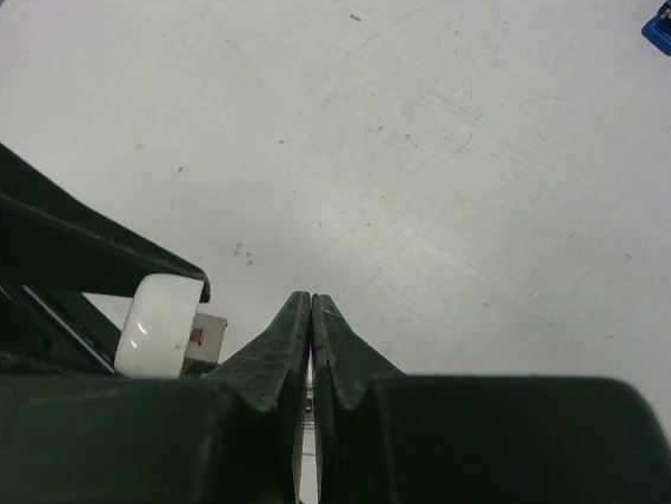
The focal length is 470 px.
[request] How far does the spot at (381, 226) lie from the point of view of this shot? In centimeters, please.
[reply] approx. 36.4 centimeters
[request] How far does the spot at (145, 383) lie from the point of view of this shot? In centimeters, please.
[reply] approx. 3.3 centimeters
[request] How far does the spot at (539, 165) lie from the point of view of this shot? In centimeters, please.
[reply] approx. 34.9 centimeters
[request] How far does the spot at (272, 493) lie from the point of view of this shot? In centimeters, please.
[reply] approx. 6.3 centimeters
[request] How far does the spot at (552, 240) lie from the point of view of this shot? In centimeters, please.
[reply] approx. 33.6 centimeters
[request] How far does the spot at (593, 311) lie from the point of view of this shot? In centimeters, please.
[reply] approx. 32.1 centimeters
